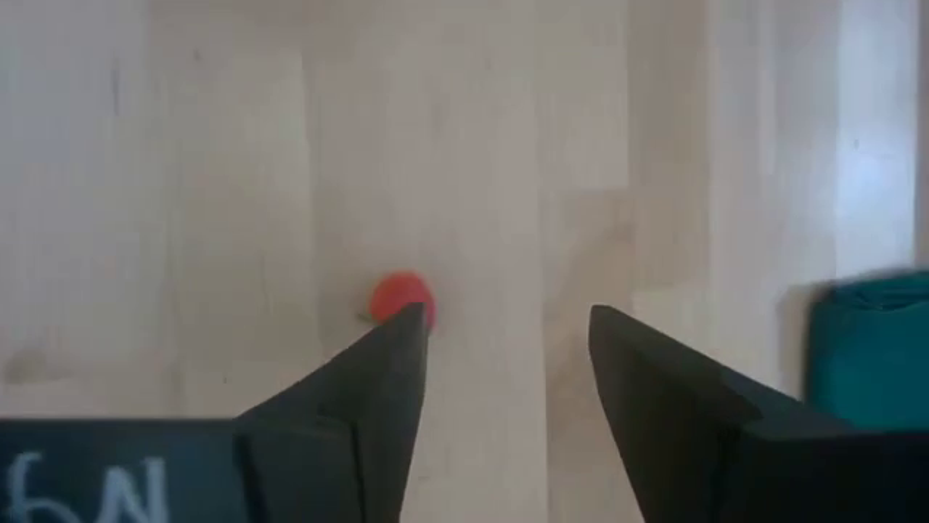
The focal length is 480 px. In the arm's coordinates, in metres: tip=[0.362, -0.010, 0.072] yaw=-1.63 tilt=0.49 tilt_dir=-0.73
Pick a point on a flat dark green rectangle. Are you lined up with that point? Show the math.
Flat dark green rectangle: pixel (871, 349)
Spot straight below the gripper: (424, 311)
Error right in the image: about 0.255 m
Error up in the image: about -0.028 m
Image right, in the arm's axes = (cos(yaw), sin(yaw)) = (cos(-1.63), sin(-1.63)) = (-0.059, -0.998)
Image up, in the arm's axes = (-sin(yaw), cos(yaw)) = (0.998, -0.059)
Move = error right * image right + error up * image up = 0.255 * (-0.059, -0.998) + (-0.028) * (0.998, -0.059) = (-0.043, -0.253) m
New position = tip + move = (0.362, -0.010) + (-0.043, -0.253) = (0.319, -0.263) m
Distance to move = sqrt((-0.043)^2 + (-0.253)^2) = 0.257 m
Lined up (within 0.02 m)? 0.257 >= 0.02, so no
